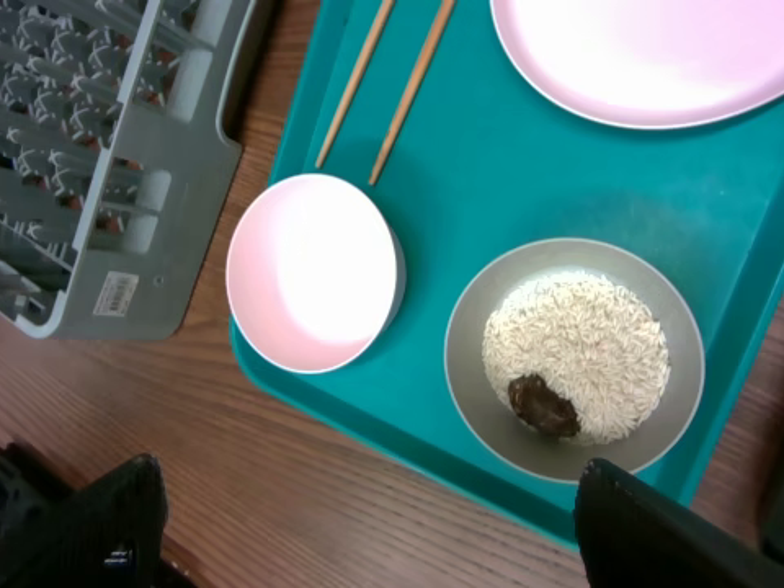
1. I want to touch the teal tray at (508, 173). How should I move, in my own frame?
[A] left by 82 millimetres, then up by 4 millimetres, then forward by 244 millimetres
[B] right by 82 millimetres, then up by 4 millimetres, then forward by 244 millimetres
[B]
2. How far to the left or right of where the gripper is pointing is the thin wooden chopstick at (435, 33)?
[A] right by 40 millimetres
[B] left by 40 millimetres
[A]
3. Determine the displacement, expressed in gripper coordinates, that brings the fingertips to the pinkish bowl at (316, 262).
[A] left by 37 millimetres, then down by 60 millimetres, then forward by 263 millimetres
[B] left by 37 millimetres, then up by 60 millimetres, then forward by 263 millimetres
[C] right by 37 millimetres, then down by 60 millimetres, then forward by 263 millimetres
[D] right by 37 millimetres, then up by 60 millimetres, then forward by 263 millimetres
[A]
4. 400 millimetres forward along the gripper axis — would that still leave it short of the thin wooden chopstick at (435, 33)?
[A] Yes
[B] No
[B]
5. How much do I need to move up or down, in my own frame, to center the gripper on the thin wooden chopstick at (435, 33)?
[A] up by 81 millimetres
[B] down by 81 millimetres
[A]
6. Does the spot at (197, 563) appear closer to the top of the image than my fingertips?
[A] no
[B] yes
[A]
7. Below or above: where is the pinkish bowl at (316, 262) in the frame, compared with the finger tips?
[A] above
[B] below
[A]
